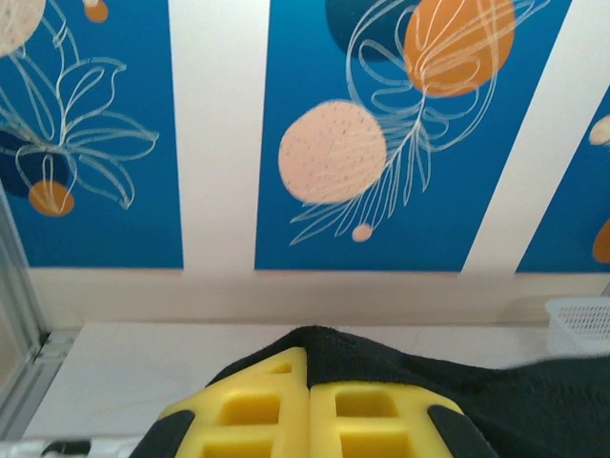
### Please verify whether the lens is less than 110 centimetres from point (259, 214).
yes

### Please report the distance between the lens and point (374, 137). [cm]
57.9 centimetres

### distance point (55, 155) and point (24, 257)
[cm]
19.9 centimetres

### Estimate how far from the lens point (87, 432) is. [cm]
52.7 centimetres

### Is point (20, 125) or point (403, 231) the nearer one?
point (20, 125)

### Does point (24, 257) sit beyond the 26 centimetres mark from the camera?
yes

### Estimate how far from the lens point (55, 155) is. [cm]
52.7 centimetres

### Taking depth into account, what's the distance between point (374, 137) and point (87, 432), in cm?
60.0 centimetres

